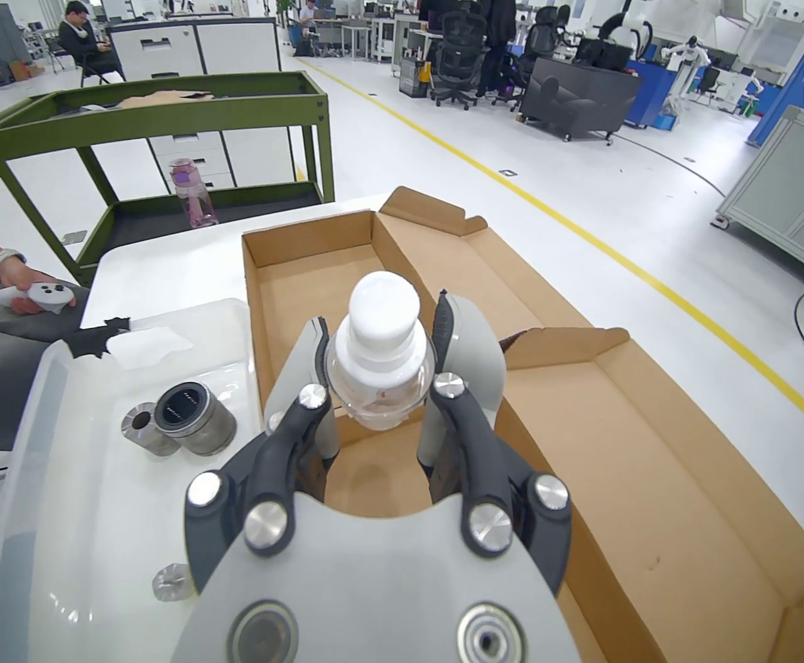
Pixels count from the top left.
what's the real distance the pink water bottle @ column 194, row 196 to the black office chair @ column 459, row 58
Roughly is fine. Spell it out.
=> Three thousand nine hundred fifty-nine millimetres
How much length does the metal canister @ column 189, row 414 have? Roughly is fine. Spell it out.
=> Eighty-one millimetres
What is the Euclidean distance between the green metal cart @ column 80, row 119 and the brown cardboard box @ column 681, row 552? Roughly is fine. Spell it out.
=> One thousand twenty-seven millimetres
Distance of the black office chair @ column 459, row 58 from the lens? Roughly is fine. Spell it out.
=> Three thousand three hundred forty-five millimetres
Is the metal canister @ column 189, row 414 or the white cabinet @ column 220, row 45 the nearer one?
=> The metal canister
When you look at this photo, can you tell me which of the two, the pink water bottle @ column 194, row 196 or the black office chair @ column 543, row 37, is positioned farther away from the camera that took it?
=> The black office chair
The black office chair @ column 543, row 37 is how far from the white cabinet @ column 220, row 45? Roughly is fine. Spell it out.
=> Three thousand four hundred thirty-four millimetres
